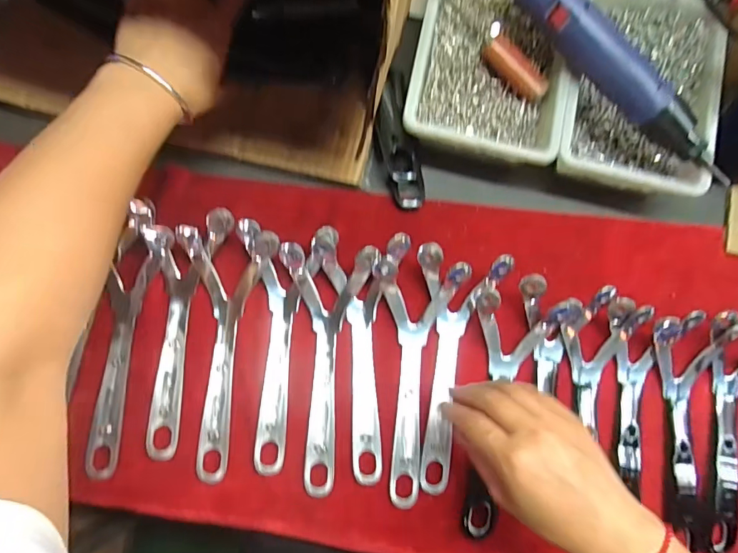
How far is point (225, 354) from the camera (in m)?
0.384
